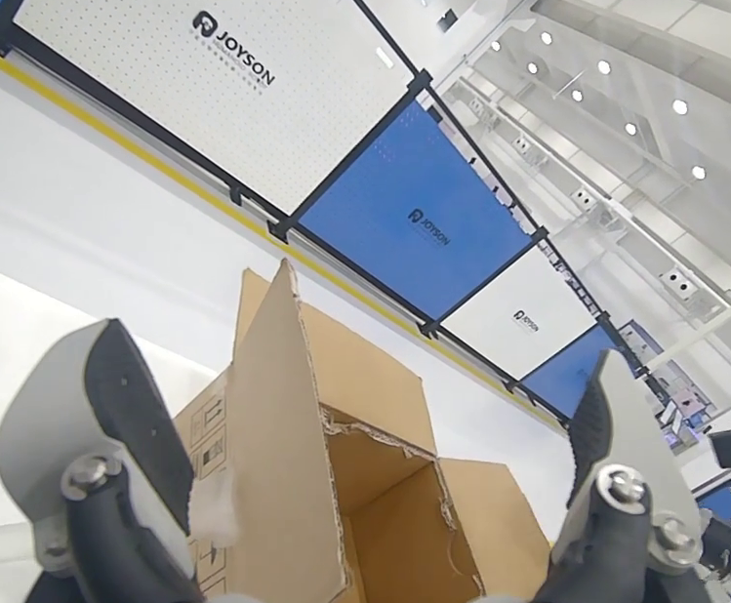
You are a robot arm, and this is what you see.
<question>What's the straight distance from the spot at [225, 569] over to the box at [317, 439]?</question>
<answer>112mm</answer>
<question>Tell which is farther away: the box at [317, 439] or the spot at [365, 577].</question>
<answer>The spot at [365, 577]</answer>
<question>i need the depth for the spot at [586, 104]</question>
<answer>9239mm</answer>
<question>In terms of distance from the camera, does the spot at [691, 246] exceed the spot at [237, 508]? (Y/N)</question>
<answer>Y</answer>
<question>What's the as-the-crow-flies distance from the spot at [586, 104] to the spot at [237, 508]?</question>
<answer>10749mm</answer>
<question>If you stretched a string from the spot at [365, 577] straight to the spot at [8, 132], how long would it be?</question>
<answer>1837mm</answer>
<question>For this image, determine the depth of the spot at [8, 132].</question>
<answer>1571mm</answer>
